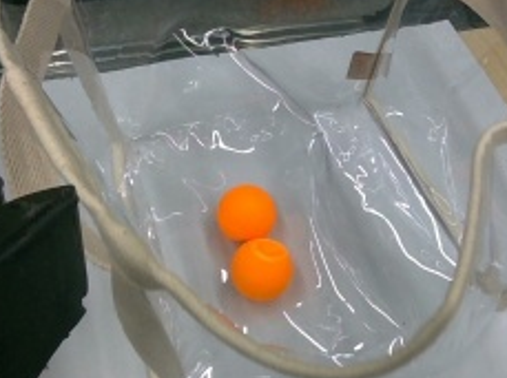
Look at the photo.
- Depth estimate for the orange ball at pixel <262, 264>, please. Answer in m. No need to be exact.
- Around 0.30 m
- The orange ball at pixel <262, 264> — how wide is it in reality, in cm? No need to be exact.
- Around 4 cm
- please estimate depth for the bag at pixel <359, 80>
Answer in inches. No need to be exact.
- Around 16 in
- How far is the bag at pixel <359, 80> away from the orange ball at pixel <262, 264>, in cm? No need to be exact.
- Around 19 cm
